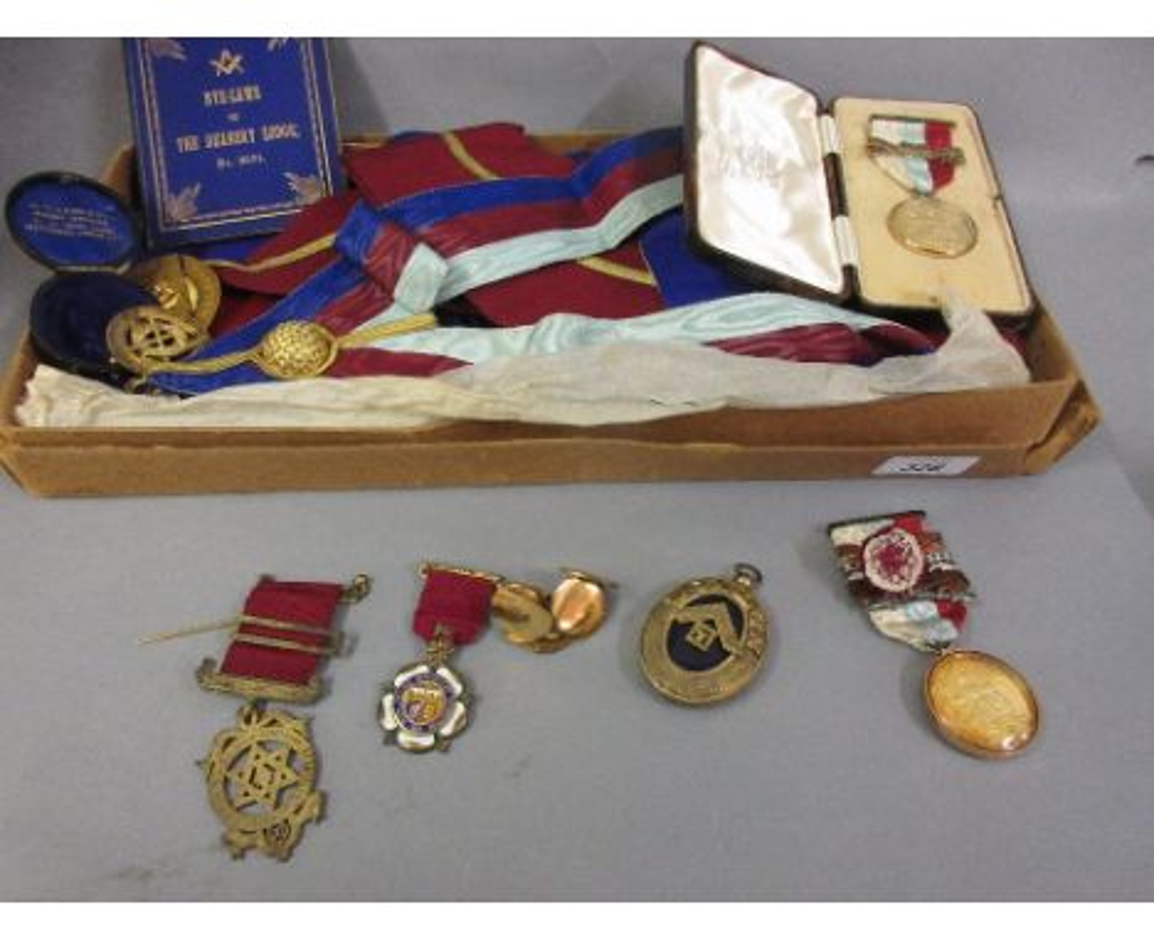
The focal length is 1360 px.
The physical width of the round gold medal near (706, 639) comes out to 44 millimeters.
The physical width of the blue hardcover book near (230, 134) comes out to 95 millimeters.
The physical width of the brass medallion near (262, 782) comes out to 37 millimeters.
Measured end to end, the open leather presentation case near (847, 193) is approximately 153 millimeters.
